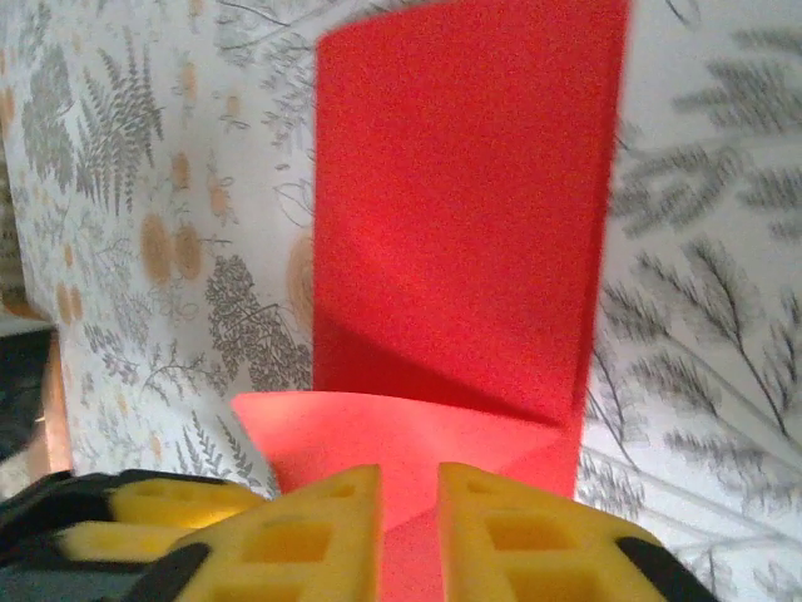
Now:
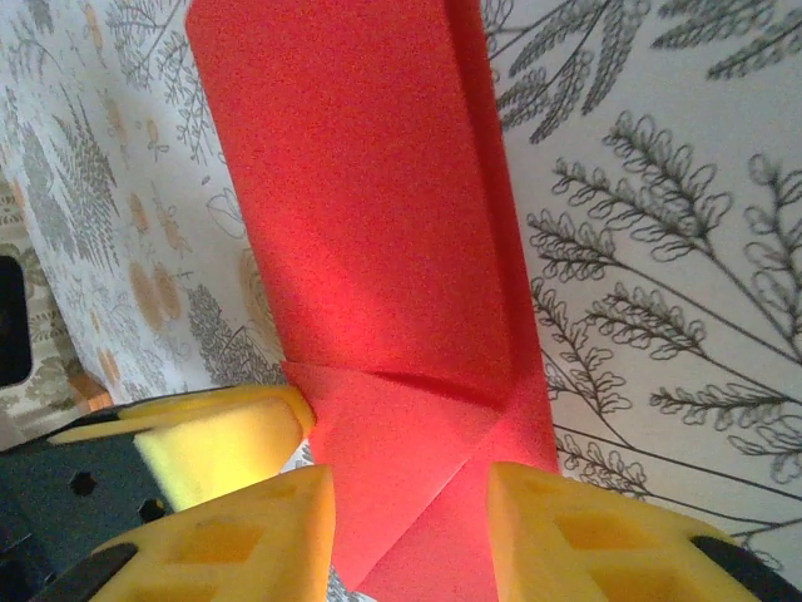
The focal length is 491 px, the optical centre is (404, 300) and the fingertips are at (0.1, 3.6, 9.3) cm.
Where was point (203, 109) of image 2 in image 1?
[306, 108]
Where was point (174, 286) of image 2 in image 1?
[200, 249]
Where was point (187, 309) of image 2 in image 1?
[208, 273]
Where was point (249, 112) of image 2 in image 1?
[361, 128]
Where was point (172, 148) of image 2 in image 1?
[251, 128]
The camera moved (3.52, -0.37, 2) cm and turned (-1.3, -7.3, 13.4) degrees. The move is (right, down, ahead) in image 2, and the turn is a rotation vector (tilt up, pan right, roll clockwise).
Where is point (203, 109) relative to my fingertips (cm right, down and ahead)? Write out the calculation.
Match in image 1: (306, 108)
Lens distortion: small
Without the rotation = (306, 108) rotated by (1.3, 7.3, -13.4) degrees = (326, 120)
Disparity in x = 326 - 203 = 123 px
Pixels from centre = 326 - 404 = -78 px
Depth = (focal length * move right - pixels from centre * move ahead) / disparity = (491 * 3.52 - (-78) * 2) / 123 = (1728.32 - (-156)) / 123 = 1884.32 / 123 = 15.3 cm
Right of the camera = (x - centre x) * depth / focal length = (203 - 404) * 15.3 / 491 = -6.3 cm
Down from the camera = (y - centre y) * depth / focal length = (109 - 300) * 15.3 / 491 = -6.0 cm
Offset = (right, down, depth) - fingertips = (-6.3, -6.0, 15.3) - (0.1, 3.6, 9.3) = (-6.4, -9.6, 6.0) cm
Would closing now pinch that exact spot? no
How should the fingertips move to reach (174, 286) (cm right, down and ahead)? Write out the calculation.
Match in image 1: (200, 249)
Lens distortion: small
Without the rotation = (200, 249) rotated by (1.3, 7.3, -13.4) degrees = (262, 280)
Disparity in x = 262 - 174 = 88 px
Pixels from centre = 262 - 404 = -142 px
Depth = (focal length * move right - pixels from centre * move ahead) / disparity = (491 * 3.52 - (-142) * 2) / 88 = (1728.32 - (-284)) / 88 = 2012.32 / 88 = 22.9 cm
Right of the camera = (x - centre x) * depth / focal length = (174 - 404) * 22.9 / 491 = -10.7 cm
Down from the camera = (y - centre y) * depth / focal length = (286 - 300) * 22.9 / 491 = -0.7 cm
Offset = (right, down, depth) - fingertips = (-10.7, -0.7, 22.9) - (0.1, 3.6, 9.3) = (-10.8, -4.3, 13.6) cm
Would closing now pinch that exact spot? no
